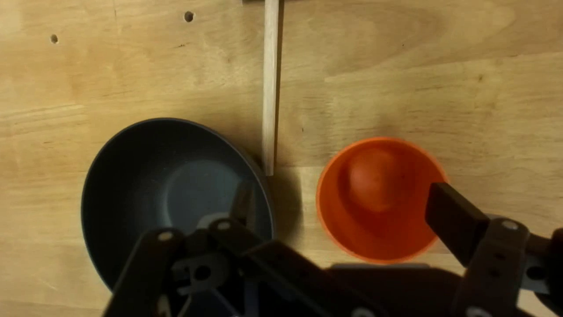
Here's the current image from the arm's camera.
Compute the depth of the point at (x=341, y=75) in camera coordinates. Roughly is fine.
Somewhere near 0.27 m.

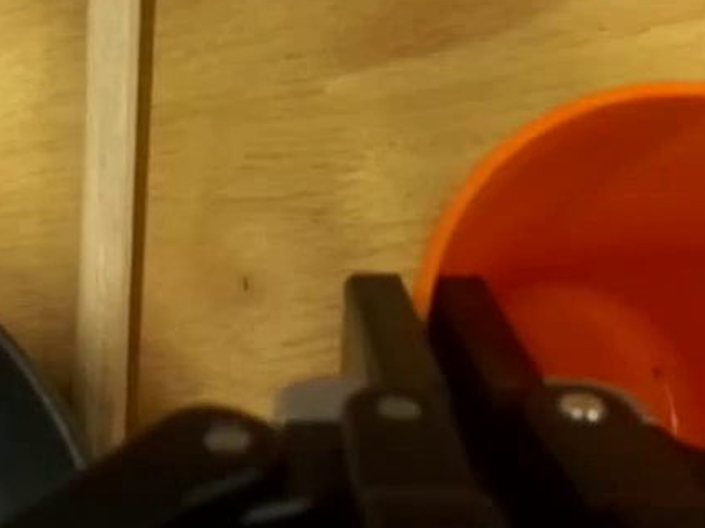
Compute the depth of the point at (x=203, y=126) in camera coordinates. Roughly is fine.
Somewhere near 0.27 m.

